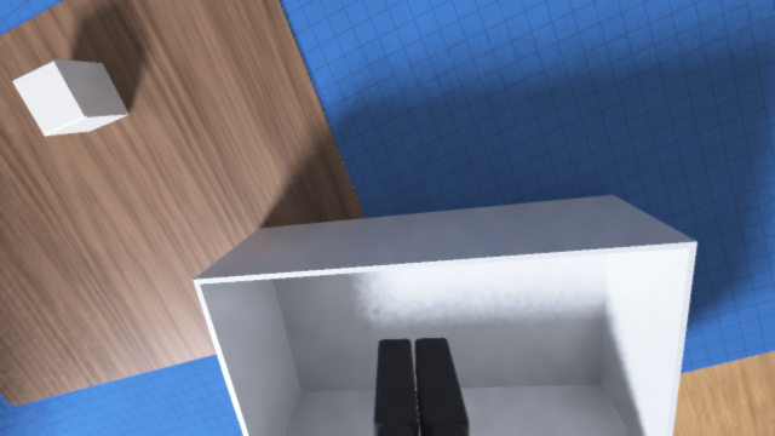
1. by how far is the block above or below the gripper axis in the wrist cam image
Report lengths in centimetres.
Go 8.0 centimeters up.
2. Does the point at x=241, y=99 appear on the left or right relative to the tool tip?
Easy: left.
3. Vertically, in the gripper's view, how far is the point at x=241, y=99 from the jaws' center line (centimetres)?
8.0 centimeters up.
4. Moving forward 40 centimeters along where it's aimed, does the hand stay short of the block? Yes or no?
no
